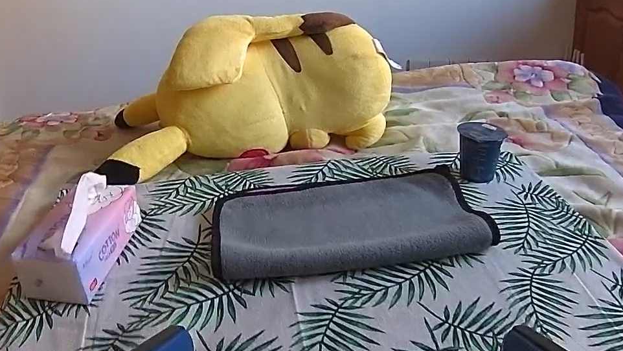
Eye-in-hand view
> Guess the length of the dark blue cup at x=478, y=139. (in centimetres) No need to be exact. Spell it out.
Eight centimetres
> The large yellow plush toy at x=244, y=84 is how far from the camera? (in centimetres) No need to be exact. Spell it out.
Sixty-nine centimetres
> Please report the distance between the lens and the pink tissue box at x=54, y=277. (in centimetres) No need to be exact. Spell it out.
Thirty-nine centimetres
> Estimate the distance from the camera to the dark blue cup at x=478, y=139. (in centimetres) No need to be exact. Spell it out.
Fifty-nine centimetres
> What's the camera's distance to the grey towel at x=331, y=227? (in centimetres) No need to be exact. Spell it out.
Fifty-one centimetres
